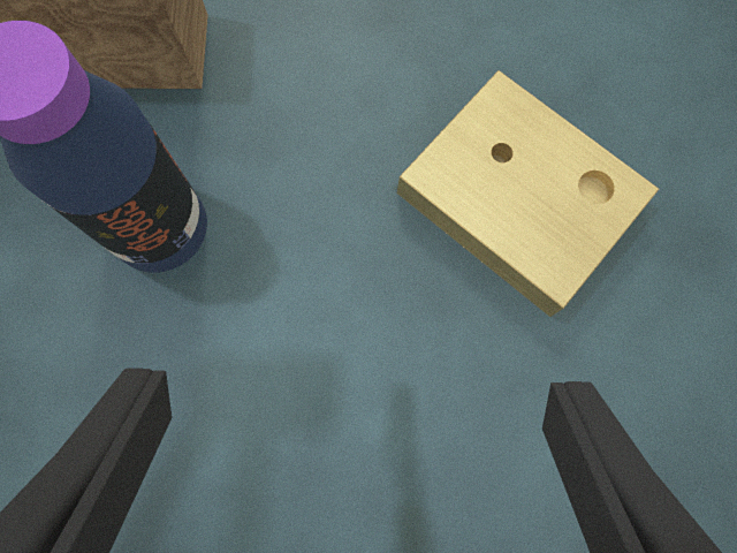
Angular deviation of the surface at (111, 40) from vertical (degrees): 0
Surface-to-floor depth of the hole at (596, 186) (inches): 0.3
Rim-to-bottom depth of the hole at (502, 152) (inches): 0.5
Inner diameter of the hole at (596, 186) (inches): 0.6
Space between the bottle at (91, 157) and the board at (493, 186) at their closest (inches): 3.5
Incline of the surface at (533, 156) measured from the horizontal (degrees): 0
